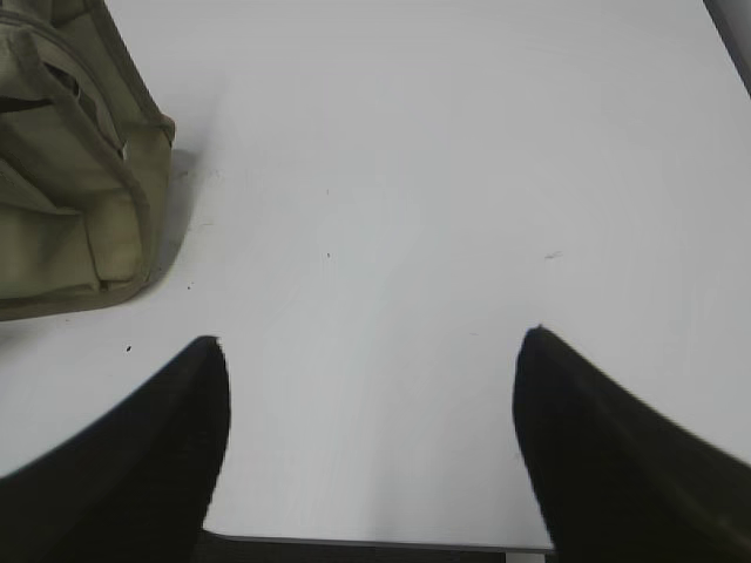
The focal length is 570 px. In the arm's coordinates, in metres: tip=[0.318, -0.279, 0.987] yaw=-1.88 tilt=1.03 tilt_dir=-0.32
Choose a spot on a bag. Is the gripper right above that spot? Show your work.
Bag: at (69, 176)
Spot straight below the gripper: (362, 546)
Gap right in the image ≈ -0.169 m
Gap up in the image ≈ 0.185 m
Image right, in the arm's axes = (cos(yaw), sin(yaw)) = (cos(-1.88), sin(-1.88)) = (-0.304, -0.953)
Image up, in the arm's axes = (-sin(yaw), cos(yaw)) = (0.953, -0.304)
Move = gap right × image right + gap up × image up = -0.169 × (-0.304, -0.953) + 0.185 × (0.953, -0.304) = (0.228, 0.105) m
New position = tip + move = (0.318, -0.279) + (0.228, 0.105) = (0.546, -0.174) m
Length of the move = √(0.228² + 0.105²) = 0.251 m
Lined up (within 0.02 m)? 0.251 ≥ 0.02, so no
